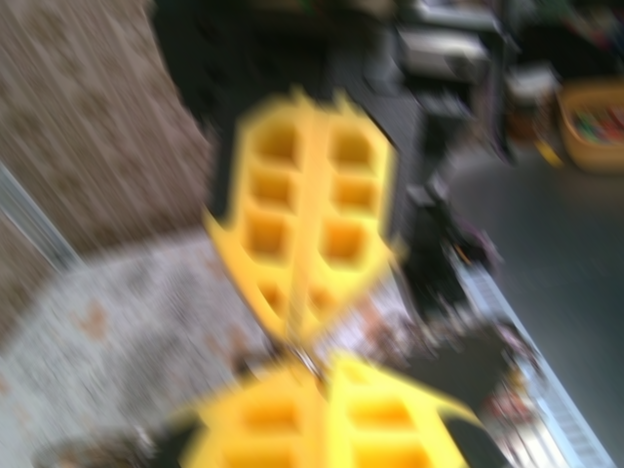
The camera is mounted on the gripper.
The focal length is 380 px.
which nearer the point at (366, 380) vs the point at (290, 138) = The point at (366, 380).
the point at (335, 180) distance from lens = 9.6 centimetres.
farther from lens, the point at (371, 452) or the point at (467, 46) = The point at (467, 46).
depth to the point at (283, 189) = 10.0 centimetres.
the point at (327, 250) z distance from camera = 10.5 centimetres.
